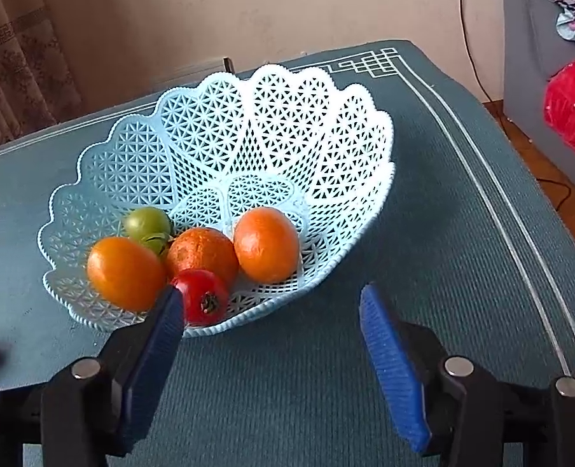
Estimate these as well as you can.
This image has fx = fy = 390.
Q1. Depth of point (x=364, y=101) from the viewer, in inches?
A1. 8.8

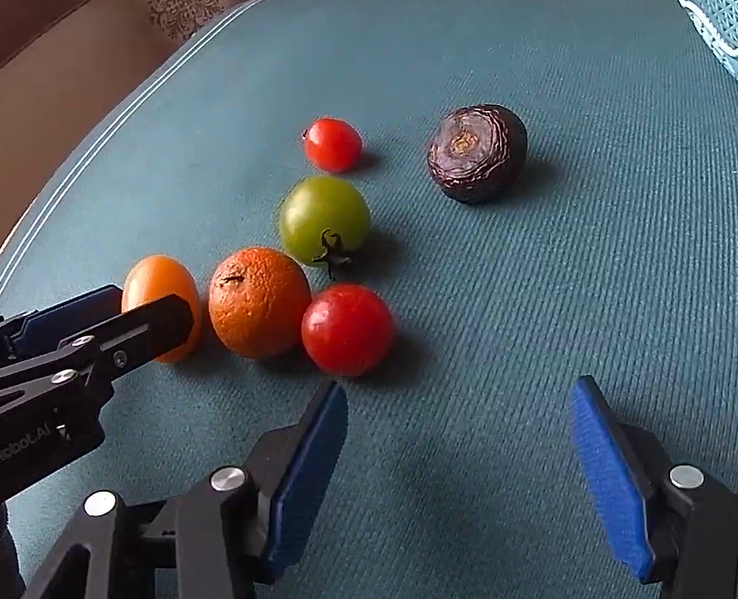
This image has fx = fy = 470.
Q2. Depth of point (x=555, y=151) from the viewer, in inches?
A2. 7.2

